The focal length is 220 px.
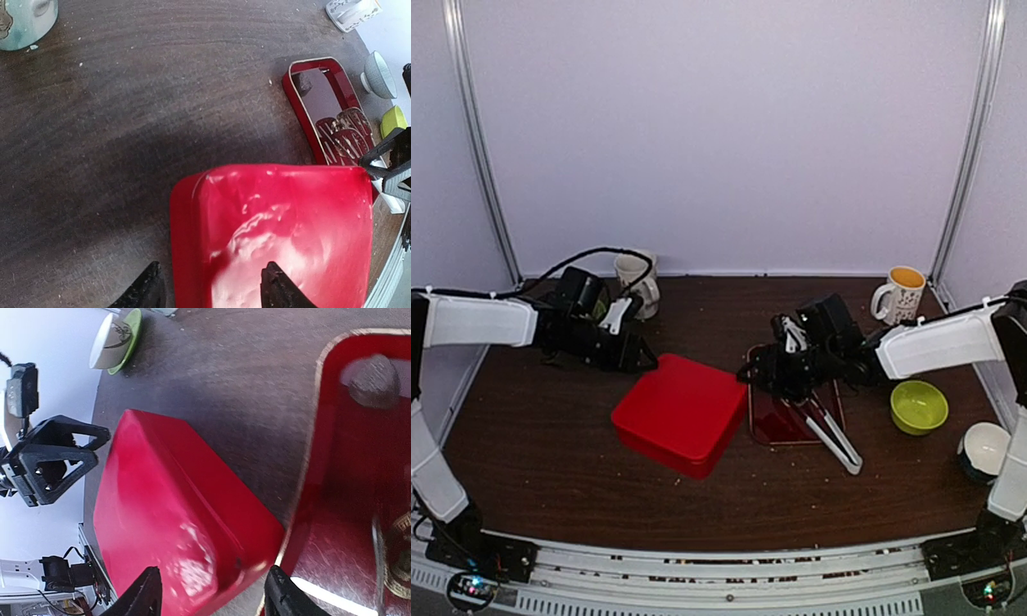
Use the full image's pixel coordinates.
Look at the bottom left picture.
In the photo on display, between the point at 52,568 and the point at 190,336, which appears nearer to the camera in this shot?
the point at 190,336

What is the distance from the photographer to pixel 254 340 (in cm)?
17.2

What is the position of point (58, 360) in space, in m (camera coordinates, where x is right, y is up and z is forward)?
(-0.442, 0.296, 0.489)

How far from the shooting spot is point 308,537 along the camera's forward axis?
0.421ft

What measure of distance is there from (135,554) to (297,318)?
0.229 m

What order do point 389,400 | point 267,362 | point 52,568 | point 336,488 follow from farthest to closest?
point 52,568 > point 267,362 > point 336,488 > point 389,400

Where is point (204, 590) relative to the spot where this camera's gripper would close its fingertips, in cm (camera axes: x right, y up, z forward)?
(-0.4, -1.2, 0.6)

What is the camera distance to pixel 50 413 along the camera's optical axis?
50.3 centimetres

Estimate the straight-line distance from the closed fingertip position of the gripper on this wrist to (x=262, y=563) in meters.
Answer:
0.039

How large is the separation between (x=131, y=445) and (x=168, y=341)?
0.190m

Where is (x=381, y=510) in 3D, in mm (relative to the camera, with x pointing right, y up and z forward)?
(100, -29, 96)

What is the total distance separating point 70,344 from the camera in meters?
0.502

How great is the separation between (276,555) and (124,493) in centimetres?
13.0

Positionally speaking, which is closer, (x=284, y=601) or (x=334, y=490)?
(x=284, y=601)

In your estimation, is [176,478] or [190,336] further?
[190,336]

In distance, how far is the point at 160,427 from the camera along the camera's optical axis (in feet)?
0.601

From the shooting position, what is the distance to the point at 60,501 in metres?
0.568

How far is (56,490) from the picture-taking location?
0.186 m

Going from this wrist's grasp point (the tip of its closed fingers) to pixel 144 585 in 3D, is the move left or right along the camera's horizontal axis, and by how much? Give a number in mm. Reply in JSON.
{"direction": "left", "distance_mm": 27}

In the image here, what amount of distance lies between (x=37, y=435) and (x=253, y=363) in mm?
232

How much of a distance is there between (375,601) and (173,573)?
0.129m

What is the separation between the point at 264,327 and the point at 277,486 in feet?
0.451

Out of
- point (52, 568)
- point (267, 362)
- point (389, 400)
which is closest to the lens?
point (389, 400)

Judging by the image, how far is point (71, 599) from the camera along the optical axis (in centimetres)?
60.8

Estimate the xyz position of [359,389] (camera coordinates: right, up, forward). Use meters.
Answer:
(0.087, 0.041, 0.100)

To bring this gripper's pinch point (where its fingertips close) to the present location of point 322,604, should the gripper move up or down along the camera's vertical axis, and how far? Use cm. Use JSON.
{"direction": "down", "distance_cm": 4.4}

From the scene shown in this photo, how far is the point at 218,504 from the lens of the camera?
0.131 m
